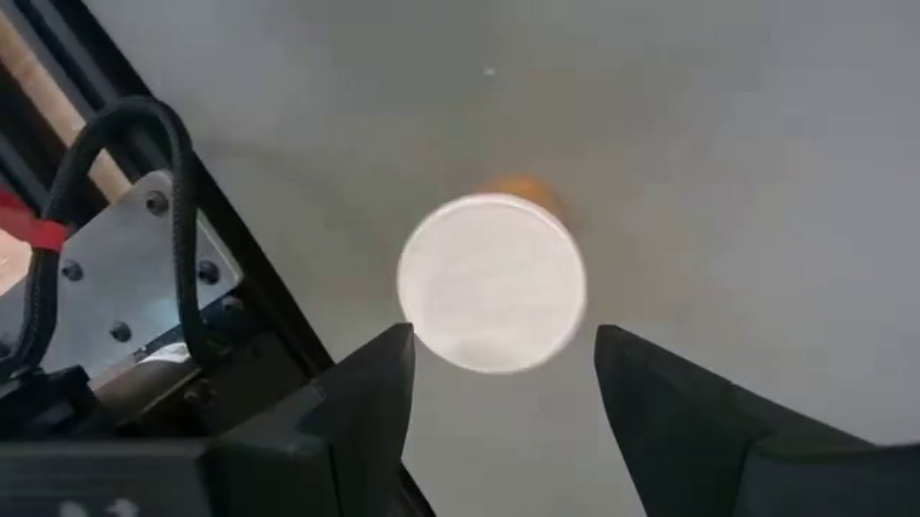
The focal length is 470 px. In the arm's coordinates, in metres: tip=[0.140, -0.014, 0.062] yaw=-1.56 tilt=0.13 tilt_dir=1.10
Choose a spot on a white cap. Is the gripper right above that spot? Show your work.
White cap: pixel (490, 277)
Going straight down, the gripper lands at: (507, 344)
Gap right in the image ≈ -0.004 m
Gap up in the image ≈ 0.016 m
Image right, in the arm's axes = (cos(yaw), sin(yaw)) = (cos(-1.56), sin(-1.56)) = (0.011, -1.000)
Image up, in the arm's axes = (-sin(yaw), cos(yaw)) = (1.000, 0.011)
Move = gap right × image right + gap up × image up = -0.004 × (0.011, -1.000) + 0.016 × (1.000, 0.011) = (0.016, 0.004) m
New position = tip + move = (0.140, -0.014) + (0.016, 0.004) = (0.156, -0.010) m
Length of the move = √(0.016² + 0.004²) = 0.016 m
Lined up (within 0.02 m)? 0.016 < 0.02, so yes
